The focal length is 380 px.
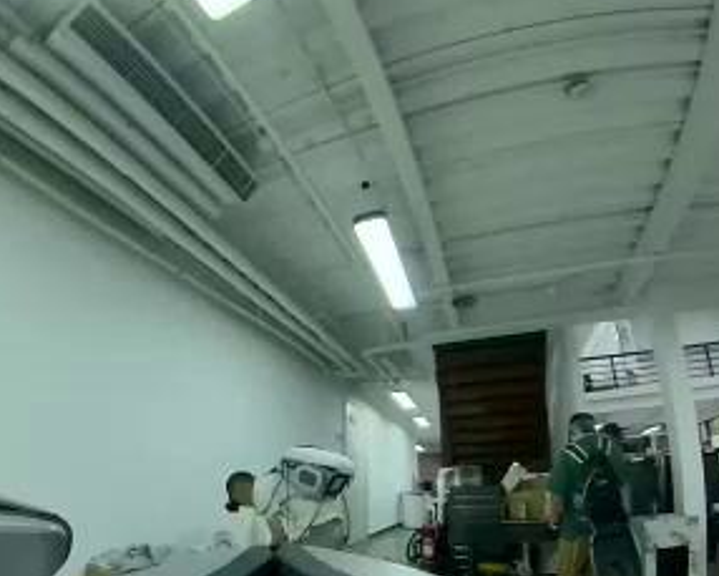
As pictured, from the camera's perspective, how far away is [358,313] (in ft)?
13.177

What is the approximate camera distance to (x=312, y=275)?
3.343m

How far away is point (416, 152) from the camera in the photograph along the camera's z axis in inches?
87.87

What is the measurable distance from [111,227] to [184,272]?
0.609 m

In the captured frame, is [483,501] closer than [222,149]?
No

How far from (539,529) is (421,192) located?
263.9 centimetres

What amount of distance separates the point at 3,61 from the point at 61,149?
489 millimetres

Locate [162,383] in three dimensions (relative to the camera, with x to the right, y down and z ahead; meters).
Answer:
(-1.220, 0.575, 2.099)

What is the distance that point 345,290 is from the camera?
3.595m

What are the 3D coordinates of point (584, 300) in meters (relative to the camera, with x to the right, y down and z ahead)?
(2.295, 0.066, 3.785)

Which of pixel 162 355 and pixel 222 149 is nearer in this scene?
pixel 222 149

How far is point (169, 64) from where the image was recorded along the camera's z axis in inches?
61.91

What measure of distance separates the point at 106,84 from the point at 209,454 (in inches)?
90.85

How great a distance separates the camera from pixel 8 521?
0.080m

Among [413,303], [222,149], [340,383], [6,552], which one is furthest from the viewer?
[340,383]

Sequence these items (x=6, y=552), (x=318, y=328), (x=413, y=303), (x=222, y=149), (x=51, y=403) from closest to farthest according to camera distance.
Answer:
(x=6, y=552) → (x=51, y=403) → (x=222, y=149) → (x=413, y=303) → (x=318, y=328)

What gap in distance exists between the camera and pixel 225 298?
2804mm

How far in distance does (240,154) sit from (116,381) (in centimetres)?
148.3

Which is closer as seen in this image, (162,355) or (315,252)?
(162,355)

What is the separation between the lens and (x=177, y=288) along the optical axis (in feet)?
8.086

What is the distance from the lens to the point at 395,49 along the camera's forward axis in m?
1.674

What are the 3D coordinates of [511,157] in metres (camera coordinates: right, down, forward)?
(0.905, -0.779, 2.266)

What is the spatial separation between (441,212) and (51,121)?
2357mm
